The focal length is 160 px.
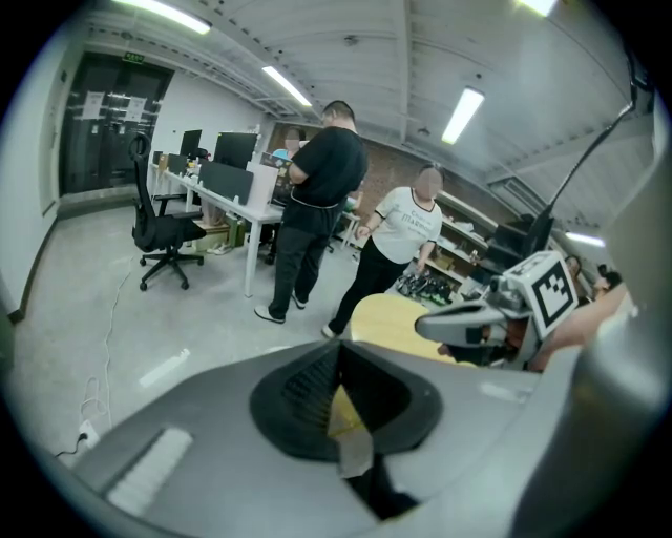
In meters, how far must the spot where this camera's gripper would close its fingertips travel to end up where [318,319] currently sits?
1.409

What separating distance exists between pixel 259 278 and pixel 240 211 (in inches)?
31.50

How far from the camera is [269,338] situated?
1.053m

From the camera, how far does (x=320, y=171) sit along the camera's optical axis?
72.1 centimetres

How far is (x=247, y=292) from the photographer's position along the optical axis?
125.4cm

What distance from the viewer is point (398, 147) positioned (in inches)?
114.16

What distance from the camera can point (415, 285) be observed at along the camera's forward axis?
8.289 feet

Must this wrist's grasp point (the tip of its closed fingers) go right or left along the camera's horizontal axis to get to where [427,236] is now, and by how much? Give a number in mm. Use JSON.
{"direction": "right", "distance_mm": 636}

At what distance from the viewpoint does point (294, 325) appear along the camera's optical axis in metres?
1.258

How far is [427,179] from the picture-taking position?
0.861 metres

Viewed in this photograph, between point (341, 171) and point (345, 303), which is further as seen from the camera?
point (345, 303)

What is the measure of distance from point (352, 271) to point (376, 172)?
2.346 m

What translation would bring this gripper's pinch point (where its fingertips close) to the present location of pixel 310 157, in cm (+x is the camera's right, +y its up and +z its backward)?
(-13.7, 54.0, -54.5)

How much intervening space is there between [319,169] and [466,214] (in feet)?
11.171

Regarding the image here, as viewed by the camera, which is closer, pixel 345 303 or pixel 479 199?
pixel 345 303

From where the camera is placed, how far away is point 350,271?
2.515 m

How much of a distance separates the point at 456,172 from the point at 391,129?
1.674m

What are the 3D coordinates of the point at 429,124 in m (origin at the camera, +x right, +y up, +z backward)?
(1.673, 2.495, -2.094)

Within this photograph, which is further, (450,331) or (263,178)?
(263,178)

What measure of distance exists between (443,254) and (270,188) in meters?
3.162

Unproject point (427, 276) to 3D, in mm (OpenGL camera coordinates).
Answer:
(1685, -290, -2732)

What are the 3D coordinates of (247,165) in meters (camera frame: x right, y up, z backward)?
(-0.609, 0.646, -0.884)

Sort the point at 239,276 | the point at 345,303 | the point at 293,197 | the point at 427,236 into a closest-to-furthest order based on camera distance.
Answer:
1. the point at 293,197
2. the point at 427,236
3. the point at 345,303
4. the point at 239,276

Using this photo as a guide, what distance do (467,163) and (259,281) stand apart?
4.333 metres

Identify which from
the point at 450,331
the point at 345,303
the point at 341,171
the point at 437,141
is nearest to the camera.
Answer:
the point at 450,331

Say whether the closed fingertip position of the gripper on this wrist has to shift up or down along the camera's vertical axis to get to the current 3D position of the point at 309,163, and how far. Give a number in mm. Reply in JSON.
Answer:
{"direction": "up", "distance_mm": 512}

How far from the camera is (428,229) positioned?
100.5 cm
